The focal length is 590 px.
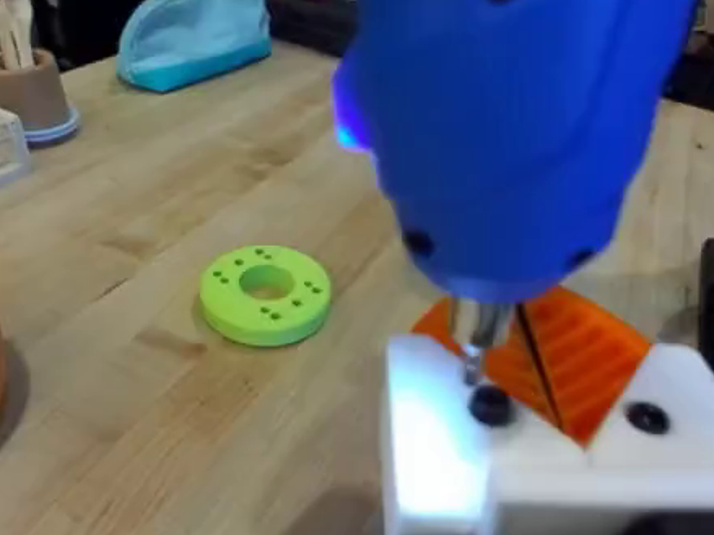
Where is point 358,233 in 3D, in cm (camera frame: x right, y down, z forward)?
(0.1, -2.9, 49.7)

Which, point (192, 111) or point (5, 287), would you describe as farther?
point (192, 111)

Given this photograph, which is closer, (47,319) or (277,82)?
(47,319)

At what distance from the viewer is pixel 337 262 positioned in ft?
1.52

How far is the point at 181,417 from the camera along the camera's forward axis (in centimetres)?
33.3

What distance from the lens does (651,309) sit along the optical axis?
46.2cm

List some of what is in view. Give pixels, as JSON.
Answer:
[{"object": "flat green ring disc", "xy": [264, 293]}]

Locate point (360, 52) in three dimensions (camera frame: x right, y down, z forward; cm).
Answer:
(0.1, -3.8, 10.4)

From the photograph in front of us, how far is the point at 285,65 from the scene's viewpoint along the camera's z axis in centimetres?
78.3

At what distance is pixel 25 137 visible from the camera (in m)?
0.53

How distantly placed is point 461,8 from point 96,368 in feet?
1.08

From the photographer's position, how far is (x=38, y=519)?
279 mm

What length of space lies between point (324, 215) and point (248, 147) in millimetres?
136

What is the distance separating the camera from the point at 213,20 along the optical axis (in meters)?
0.70

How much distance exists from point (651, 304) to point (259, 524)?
345 millimetres

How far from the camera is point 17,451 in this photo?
306 mm

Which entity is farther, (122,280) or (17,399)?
(122,280)

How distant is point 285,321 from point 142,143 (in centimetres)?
29.8
